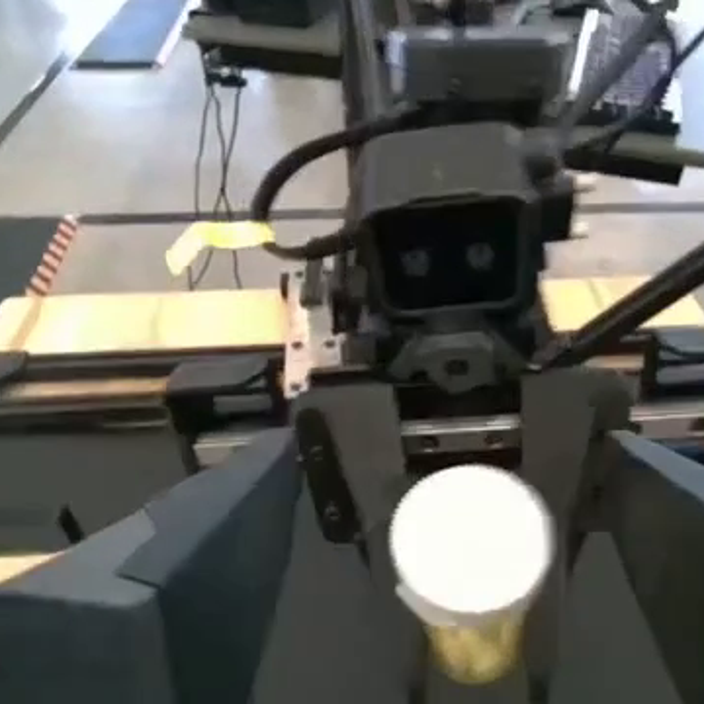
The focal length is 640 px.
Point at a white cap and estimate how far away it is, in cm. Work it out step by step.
Location: (470, 528)
Edges: (390, 545), (552, 545)
Size in pixels = 552 - 390 = 162 px
Real size ≈ 2.7 cm
Depth = focal length · real size / size in pixels = 640 · 2.7 / 162 = 10.7 cm
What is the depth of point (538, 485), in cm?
16.1
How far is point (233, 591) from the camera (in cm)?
7.6
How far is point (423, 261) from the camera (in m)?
0.188
